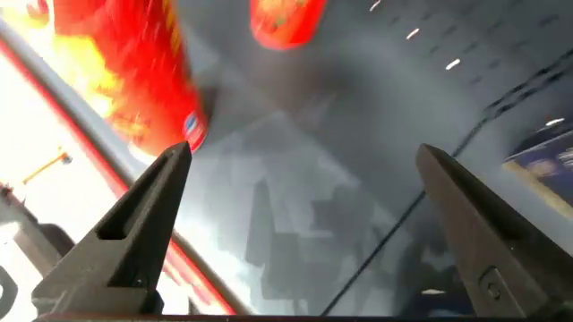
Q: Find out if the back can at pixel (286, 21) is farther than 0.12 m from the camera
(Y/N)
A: Y.
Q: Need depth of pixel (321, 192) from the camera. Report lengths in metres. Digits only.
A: 0.260
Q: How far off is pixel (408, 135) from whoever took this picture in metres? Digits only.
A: 0.295
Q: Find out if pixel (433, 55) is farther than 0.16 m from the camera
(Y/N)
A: Y.
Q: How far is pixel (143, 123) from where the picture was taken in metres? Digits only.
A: 0.190
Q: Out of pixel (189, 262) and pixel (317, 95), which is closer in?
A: pixel (189, 262)
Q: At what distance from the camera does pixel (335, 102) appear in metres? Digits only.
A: 0.298
